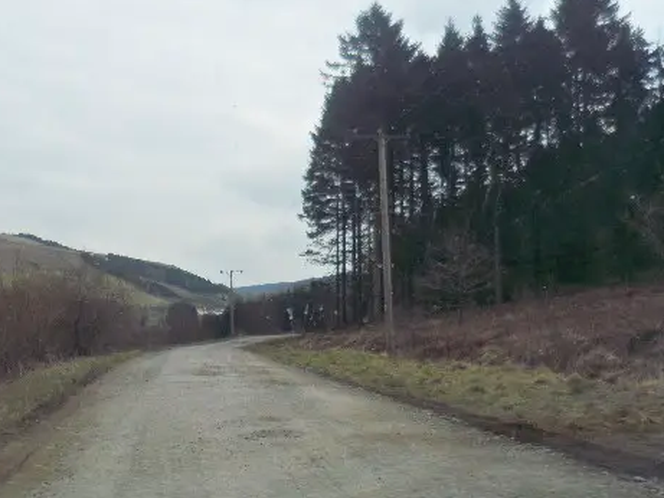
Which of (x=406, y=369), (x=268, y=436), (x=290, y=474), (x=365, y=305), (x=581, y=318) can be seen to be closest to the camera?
(x=290, y=474)

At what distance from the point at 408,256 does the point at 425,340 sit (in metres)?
16.9

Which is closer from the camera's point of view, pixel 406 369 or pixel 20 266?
pixel 406 369

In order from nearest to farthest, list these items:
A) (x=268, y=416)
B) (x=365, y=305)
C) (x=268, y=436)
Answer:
1. (x=268, y=436)
2. (x=268, y=416)
3. (x=365, y=305)

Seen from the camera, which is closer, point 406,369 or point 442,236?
point 406,369

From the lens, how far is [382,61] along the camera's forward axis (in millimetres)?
43525

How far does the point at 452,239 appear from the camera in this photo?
1565 inches

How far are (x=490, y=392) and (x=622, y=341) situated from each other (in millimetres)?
7980

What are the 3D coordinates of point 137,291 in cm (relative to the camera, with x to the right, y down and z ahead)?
(-1768, 388, 7586)

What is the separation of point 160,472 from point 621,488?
15.3ft

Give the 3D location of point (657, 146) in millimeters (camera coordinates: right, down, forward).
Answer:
(16007, -5107, 43383)

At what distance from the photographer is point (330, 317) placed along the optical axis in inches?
2553

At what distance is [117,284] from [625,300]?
3947cm

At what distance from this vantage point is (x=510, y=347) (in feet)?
81.7

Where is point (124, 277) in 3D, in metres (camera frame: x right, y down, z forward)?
(-17.37, 2.36, 69.77)

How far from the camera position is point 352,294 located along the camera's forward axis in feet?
205

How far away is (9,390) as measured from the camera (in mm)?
19319

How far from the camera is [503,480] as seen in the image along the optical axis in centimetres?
846

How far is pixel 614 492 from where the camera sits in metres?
7.84

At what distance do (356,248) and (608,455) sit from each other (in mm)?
43882

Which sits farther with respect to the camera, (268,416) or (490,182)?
(490,182)

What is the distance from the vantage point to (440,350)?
1105 inches

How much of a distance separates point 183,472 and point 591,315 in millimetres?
22611
